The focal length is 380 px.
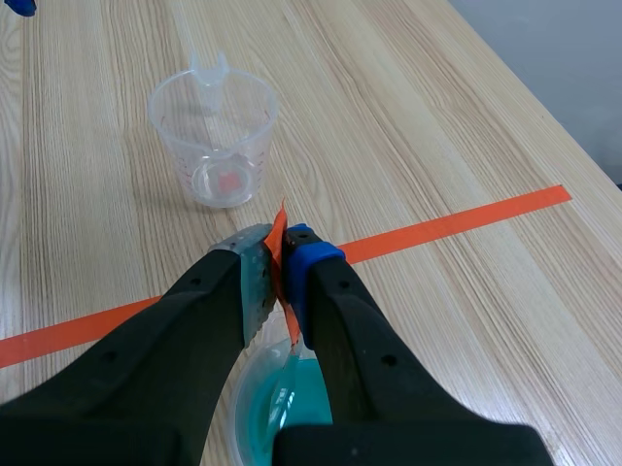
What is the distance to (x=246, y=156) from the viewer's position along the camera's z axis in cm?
28.8

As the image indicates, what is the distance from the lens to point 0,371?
9.99 inches

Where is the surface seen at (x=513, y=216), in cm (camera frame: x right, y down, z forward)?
(19.5, -1.5, 37.5)

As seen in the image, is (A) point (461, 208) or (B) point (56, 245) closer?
(B) point (56, 245)

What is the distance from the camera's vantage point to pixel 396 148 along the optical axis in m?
0.402

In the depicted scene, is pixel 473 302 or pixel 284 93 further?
pixel 284 93

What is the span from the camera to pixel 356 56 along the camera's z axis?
0.473 metres

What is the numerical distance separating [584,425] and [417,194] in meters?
0.228

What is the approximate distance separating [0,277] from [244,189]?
7.72 inches

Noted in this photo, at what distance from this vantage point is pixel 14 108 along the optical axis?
369 millimetres

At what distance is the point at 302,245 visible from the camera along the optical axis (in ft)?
0.367

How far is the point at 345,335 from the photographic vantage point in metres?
0.074

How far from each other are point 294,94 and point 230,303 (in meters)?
0.371

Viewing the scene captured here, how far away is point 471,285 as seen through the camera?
0.330 metres

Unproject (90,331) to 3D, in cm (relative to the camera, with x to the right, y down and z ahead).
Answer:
(-16.4, 7.3, 27.3)

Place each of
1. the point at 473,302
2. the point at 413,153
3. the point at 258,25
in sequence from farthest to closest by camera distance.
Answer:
1. the point at 258,25
2. the point at 413,153
3. the point at 473,302

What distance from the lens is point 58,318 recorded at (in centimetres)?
27.5

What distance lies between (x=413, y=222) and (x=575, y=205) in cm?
18.3

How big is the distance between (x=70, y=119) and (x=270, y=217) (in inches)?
8.91

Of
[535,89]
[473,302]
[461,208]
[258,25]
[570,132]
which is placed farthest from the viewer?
[570,132]

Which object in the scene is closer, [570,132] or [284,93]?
[284,93]

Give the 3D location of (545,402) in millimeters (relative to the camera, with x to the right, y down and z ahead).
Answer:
(175, 131, 287)

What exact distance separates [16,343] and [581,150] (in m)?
0.570
